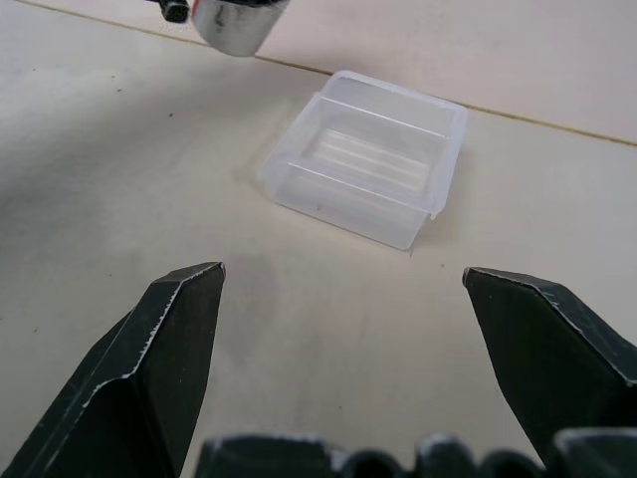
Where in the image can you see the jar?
[235,23]

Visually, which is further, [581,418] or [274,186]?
[274,186]

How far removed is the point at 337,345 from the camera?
19.1cm

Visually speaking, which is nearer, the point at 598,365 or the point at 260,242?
the point at 598,365

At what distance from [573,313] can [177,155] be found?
0.247 m

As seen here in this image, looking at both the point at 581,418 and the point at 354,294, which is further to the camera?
the point at 354,294

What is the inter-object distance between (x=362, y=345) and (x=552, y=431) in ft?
0.405

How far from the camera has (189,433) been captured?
74mm

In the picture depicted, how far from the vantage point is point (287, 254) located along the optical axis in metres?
0.224

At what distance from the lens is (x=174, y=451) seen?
0.217 ft

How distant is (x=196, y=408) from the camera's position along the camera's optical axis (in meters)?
0.079

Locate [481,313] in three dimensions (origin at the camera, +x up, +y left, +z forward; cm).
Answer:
(-1.8, -4.2, 9.5)

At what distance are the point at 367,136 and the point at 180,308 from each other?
243 millimetres

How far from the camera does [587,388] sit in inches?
2.43

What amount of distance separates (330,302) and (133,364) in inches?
6.06

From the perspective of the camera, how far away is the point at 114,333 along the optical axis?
6.4cm

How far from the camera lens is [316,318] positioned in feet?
0.658

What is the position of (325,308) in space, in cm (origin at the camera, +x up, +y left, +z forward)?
(-3.7, -0.9, 20.4)
